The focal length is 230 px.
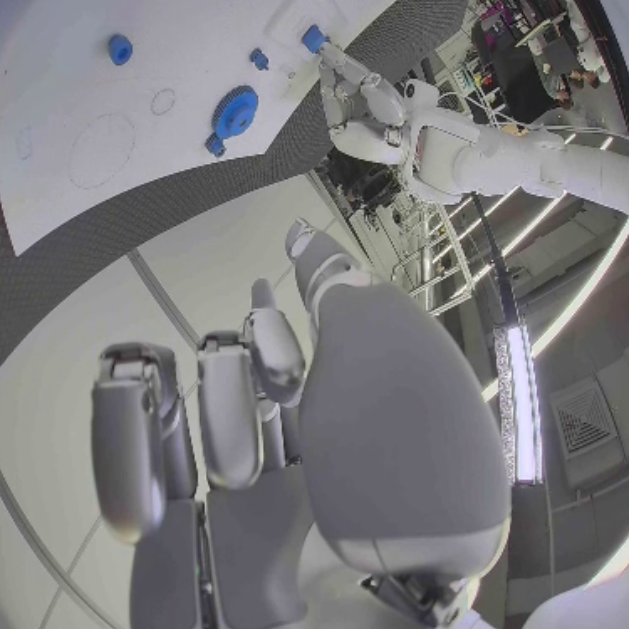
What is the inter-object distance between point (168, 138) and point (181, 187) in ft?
0.304

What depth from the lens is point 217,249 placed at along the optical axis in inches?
41.78

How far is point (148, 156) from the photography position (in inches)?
6.76

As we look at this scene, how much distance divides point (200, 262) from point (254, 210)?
406 millimetres

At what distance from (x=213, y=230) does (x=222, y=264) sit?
162 millimetres

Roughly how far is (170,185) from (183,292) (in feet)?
2.626

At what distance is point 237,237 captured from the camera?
1.131m

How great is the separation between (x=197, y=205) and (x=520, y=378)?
2.658 feet

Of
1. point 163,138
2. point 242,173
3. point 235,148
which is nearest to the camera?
point 163,138

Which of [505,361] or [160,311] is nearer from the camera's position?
[505,361]

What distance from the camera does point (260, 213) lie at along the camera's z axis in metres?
1.243

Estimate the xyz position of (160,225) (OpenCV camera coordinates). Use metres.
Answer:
(-0.231, -0.109, 0.288)

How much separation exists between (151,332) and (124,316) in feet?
0.451

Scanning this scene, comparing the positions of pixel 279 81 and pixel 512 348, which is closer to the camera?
pixel 279 81

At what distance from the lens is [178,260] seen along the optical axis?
0.951 m

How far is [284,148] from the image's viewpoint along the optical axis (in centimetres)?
42.4

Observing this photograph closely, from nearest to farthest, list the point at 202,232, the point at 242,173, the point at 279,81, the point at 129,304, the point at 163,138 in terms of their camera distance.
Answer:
the point at 163,138
the point at 279,81
the point at 242,173
the point at 129,304
the point at 202,232

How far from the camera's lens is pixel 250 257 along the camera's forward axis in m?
1.143

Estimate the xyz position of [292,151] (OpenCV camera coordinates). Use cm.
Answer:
(-5.2, -30.1, 47.7)

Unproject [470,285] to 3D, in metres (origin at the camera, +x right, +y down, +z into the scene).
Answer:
(0.984, -0.155, 1.233)

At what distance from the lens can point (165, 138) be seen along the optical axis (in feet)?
0.564

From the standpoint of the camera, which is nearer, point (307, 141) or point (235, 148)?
point (235, 148)

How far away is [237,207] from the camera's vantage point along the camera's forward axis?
117.2cm
